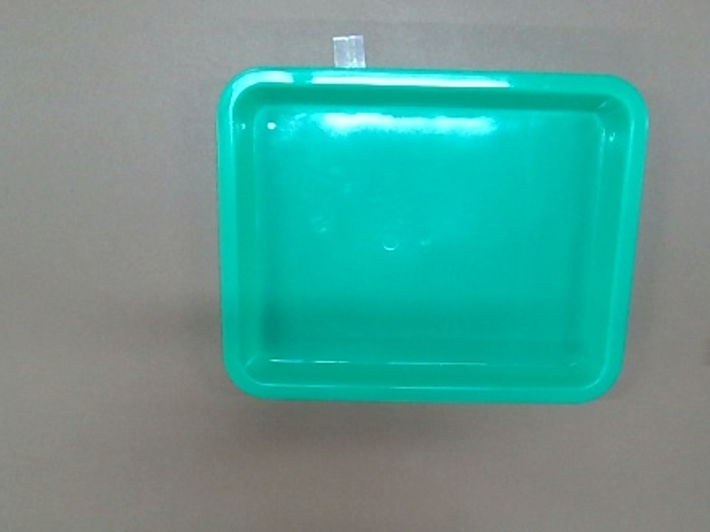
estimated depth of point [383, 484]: 563 mm.
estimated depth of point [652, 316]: 539 mm.
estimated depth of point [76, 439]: 557 mm.
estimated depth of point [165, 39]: 506 mm.
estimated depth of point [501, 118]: 516 mm.
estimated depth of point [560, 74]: 494 mm.
